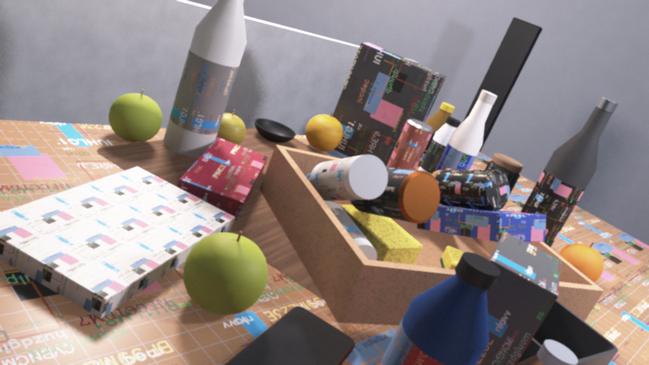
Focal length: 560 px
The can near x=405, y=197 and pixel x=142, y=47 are 28.3 in apart.
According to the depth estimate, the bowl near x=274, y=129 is 43.3 in from the camera.
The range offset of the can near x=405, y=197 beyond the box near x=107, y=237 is 5.2 in.
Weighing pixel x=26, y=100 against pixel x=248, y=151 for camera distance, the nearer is pixel x=248, y=151.
